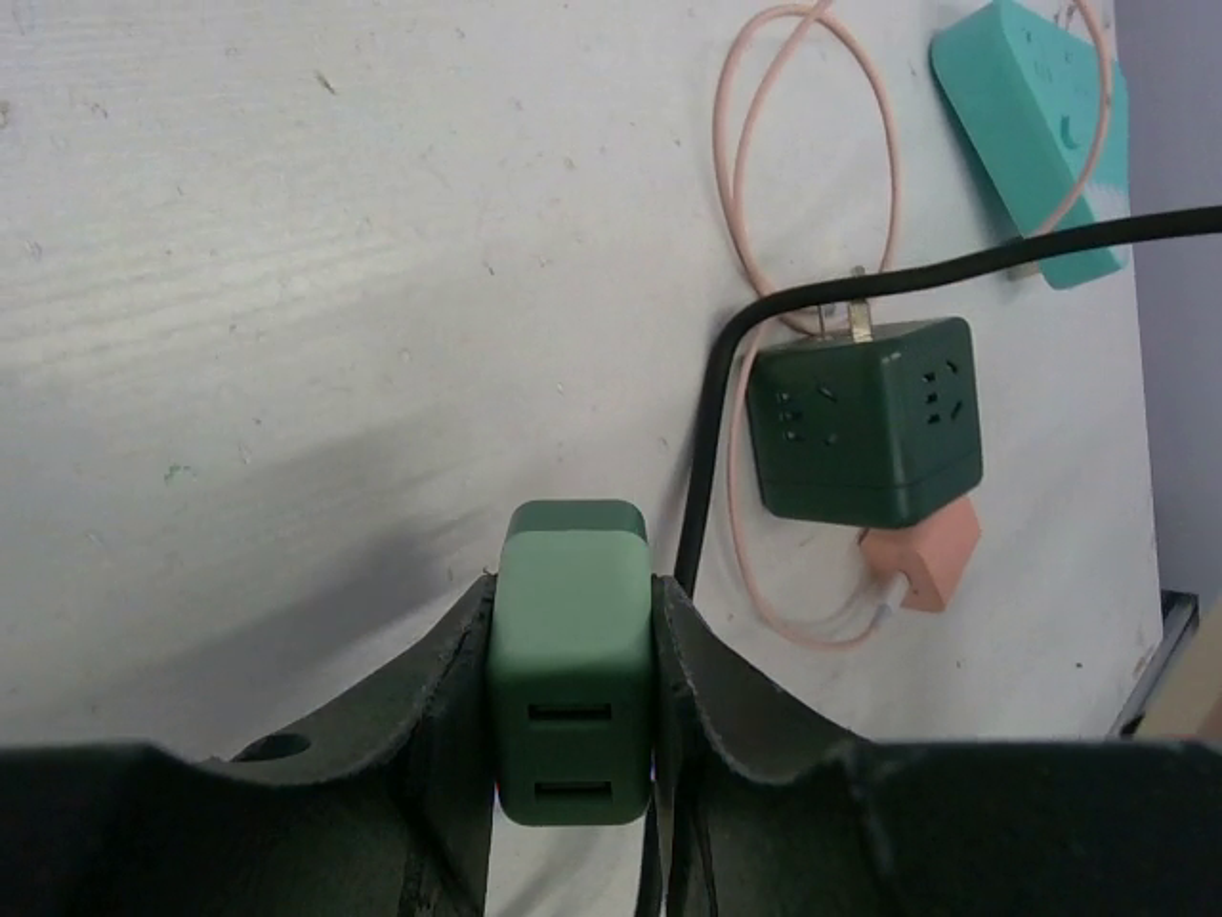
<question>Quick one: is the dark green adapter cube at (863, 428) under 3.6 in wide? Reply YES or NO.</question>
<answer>YES</answer>
